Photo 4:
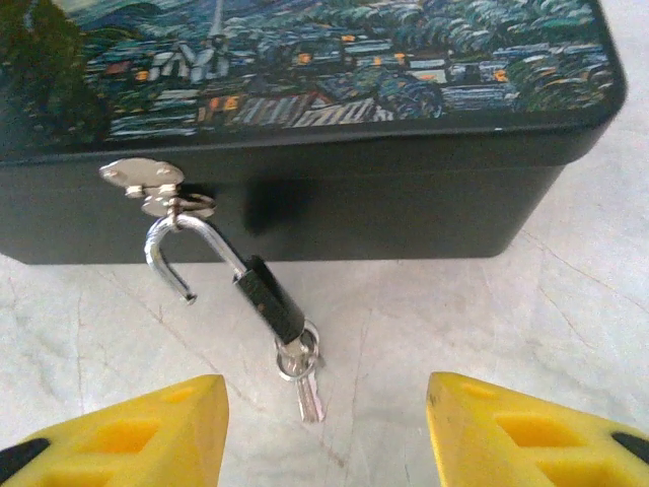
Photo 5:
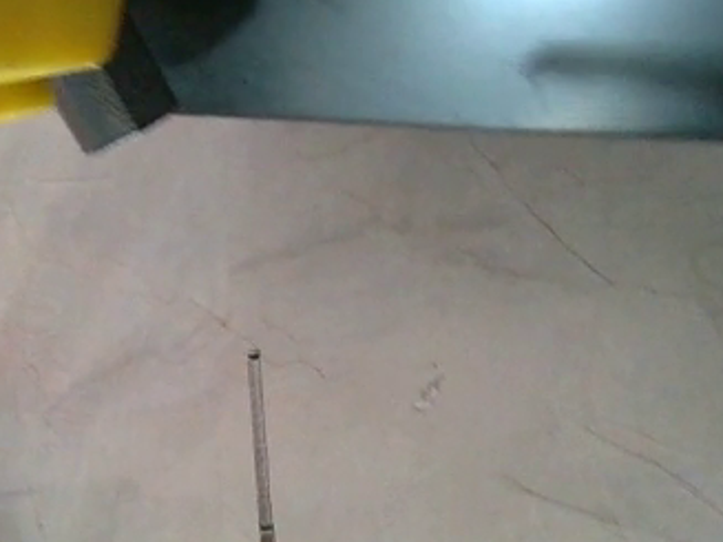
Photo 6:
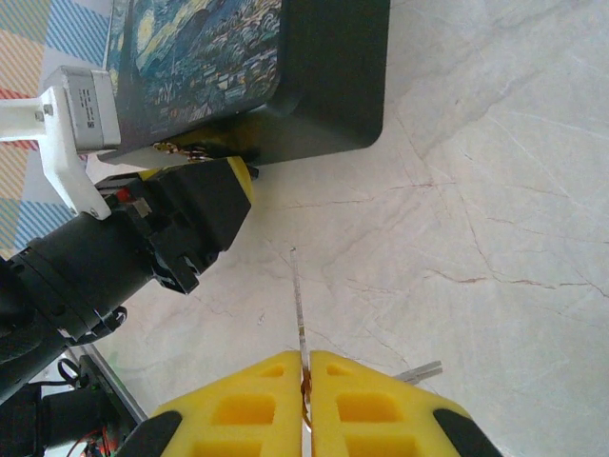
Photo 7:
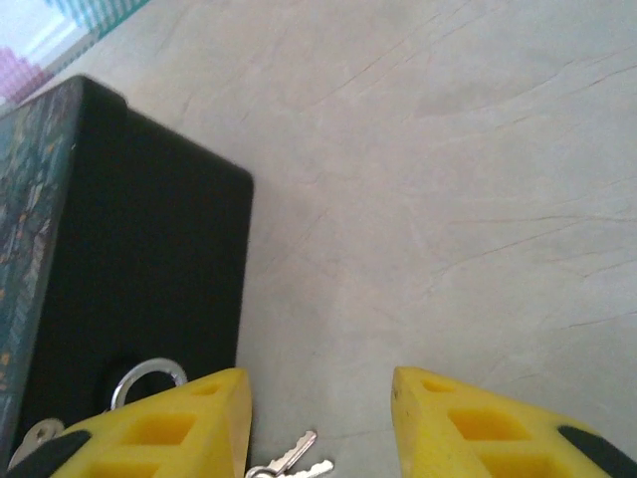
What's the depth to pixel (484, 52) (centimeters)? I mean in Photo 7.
Estimated at 14.6 centimeters.
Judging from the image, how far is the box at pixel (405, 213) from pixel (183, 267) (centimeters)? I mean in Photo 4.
That's roughly 10.8 centimeters.
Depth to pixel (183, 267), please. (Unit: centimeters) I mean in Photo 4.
About 18.5 centimeters from the camera.
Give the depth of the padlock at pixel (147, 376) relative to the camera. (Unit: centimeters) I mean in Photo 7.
Roughly 14.3 centimeters from the viewpoint.
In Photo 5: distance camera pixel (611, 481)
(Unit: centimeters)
It's 18.6 centimeters away.
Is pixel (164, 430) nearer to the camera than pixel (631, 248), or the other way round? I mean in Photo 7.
Pixel (164, 430) is closest.
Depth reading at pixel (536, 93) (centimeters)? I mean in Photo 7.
13.3 centimeters.
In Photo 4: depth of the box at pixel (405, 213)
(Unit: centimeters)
It's roughly 13.3 centimeters from the lens.
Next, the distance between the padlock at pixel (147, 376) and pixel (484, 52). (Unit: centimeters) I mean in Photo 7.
About 17.5 centimeters.
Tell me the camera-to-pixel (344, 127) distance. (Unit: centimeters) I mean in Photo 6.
Estimated at 20.2 centimeters.
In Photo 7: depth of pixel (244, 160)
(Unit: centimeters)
20.4 centimeters from the camera.
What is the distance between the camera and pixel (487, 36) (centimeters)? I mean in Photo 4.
Looks like 10.2 centimeters.
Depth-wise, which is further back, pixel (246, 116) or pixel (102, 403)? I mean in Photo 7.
My answer is pixel (246, 116).
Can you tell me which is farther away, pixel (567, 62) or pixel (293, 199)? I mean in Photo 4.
Pixel (293, 199), it's more distant.
